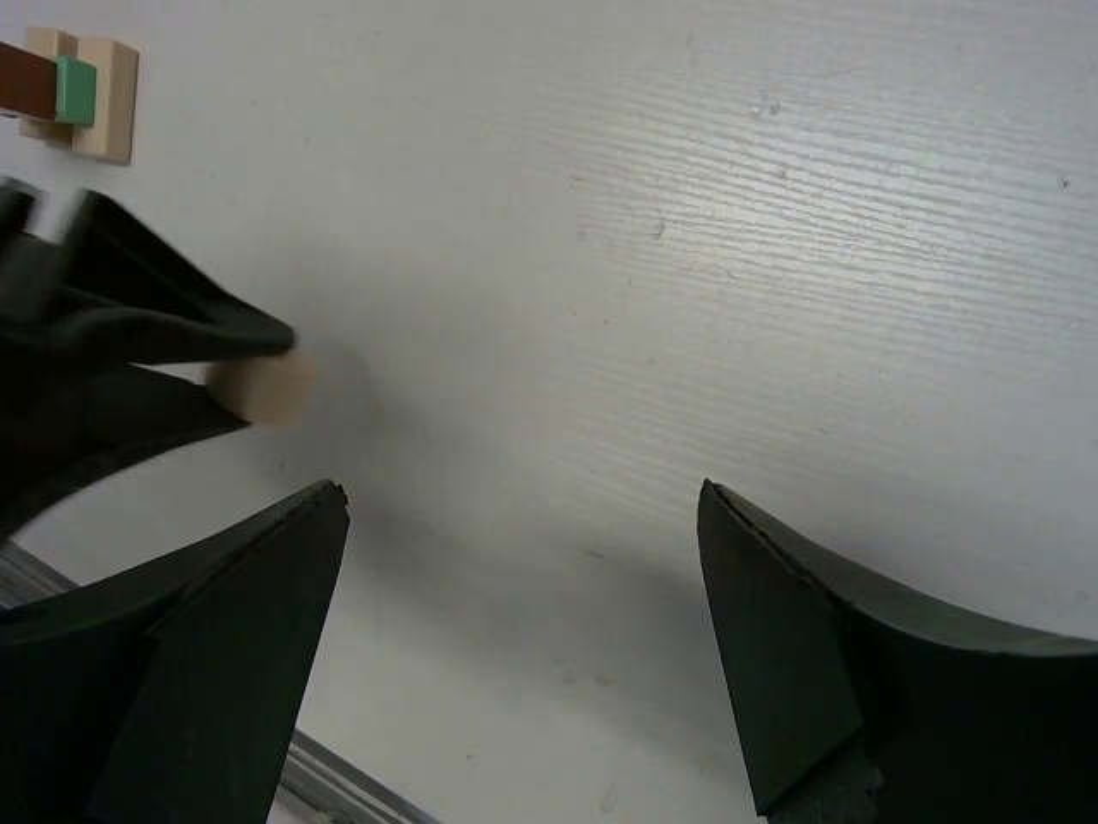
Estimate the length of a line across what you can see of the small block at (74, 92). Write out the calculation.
Real size ≈ 3.3 cm
Edges: (74, 57), (74, 124)
Size in pixels = 124 − 57 = 67 px
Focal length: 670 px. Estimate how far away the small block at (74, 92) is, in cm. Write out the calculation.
Distance = focal length × real size ÷ size in pixels = 670 × 3.3 ÷ 67 = 33.0 cm
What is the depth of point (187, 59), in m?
0.346
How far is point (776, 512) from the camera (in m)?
0.242
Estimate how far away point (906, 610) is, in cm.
7.8
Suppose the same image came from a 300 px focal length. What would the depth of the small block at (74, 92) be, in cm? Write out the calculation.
Distance = focal length × real size ÷ size in pixels = 300 × 3.3 ÷ 67 = 14.8 cm
